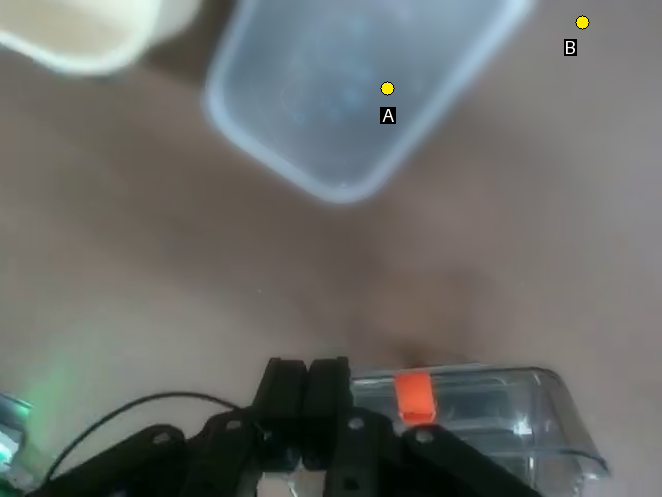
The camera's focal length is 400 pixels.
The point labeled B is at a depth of 18.7 cm.
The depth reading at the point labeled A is 21.2 cm.
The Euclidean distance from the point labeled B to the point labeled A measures 9.5 cm.
